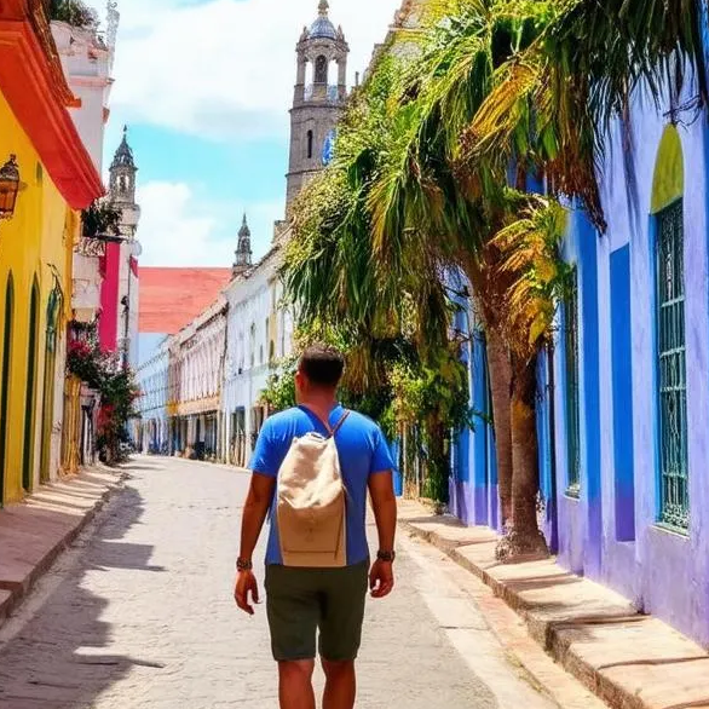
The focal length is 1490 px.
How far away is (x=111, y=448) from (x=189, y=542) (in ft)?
93.4

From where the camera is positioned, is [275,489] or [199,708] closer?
[275,489]

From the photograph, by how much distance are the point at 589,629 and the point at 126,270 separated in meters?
60.0

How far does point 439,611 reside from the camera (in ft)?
37.4

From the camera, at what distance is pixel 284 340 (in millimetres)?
50890

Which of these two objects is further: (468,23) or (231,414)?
(231,414)

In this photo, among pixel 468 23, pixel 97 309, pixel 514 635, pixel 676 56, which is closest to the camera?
pixel 676 56

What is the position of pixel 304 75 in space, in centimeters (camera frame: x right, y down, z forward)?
(-259, -1438, 7663)

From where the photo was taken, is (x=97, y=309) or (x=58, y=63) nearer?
(x=58, y=63)

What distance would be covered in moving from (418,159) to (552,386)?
8.60 ft

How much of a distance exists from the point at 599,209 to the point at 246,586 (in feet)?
23.6

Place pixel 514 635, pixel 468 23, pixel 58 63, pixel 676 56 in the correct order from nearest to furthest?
1. pixel 676 56
2. pixel 514 635
3. pixel 468 23
4. pixel 58 63

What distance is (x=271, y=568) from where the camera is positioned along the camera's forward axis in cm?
535

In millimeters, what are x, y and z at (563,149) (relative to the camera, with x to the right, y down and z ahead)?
(1249, -1228, 8951)

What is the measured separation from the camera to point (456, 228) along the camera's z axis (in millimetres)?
14352

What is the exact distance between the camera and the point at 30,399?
832 inches

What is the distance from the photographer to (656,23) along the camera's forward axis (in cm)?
632

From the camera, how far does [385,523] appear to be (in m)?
5.47

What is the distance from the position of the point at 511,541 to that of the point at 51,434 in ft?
42.2

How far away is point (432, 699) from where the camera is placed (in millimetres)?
7615

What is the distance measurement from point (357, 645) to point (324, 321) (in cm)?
1511

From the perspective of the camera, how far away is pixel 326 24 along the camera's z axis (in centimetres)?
7544

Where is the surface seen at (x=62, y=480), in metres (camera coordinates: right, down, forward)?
(-5.39, 2.33, 27.41)
